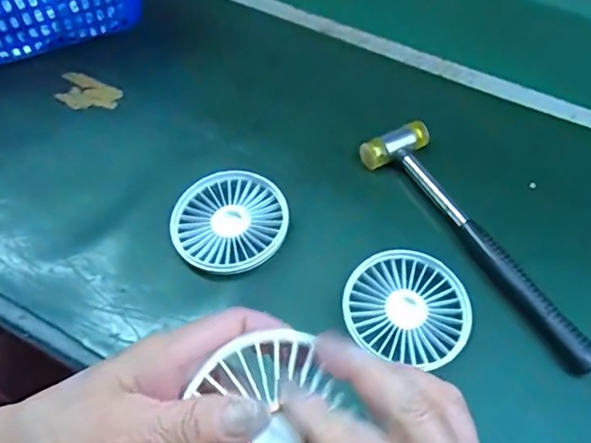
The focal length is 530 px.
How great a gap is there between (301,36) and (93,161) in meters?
0.260

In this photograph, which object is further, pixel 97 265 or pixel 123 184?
pixel 123 184

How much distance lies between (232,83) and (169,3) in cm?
15.7

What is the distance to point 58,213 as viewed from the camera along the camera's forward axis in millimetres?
437

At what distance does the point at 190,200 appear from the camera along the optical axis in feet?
1.414

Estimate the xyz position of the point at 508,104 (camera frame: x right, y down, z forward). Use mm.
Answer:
(214, -117, 522)

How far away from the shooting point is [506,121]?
512 millimetres

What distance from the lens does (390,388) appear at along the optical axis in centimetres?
21.7

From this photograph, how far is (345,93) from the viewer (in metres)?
0.535

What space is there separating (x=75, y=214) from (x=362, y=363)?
305mm

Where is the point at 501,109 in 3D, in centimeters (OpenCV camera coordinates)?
(20.6, -11.2, 52.1)

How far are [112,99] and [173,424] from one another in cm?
37.4

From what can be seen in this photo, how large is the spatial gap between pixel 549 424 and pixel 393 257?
6.14 inches

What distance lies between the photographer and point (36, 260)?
0.415 meters

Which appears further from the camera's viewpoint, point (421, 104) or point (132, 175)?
point (421, 104)

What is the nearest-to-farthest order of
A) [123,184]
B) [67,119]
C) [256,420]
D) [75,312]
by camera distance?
[256,420], [75,312], [123,184], [67,119]

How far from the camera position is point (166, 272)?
39.6cm

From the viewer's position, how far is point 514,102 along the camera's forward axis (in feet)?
1.718

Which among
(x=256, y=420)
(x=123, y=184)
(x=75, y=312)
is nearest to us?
(x=256, y=420)

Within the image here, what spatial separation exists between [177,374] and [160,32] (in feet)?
1.454

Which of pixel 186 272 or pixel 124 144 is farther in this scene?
pixel 124 144

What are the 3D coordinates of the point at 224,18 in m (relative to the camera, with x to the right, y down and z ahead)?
(-0.079, -0.227, 0.599)

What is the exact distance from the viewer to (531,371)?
0.377 meters
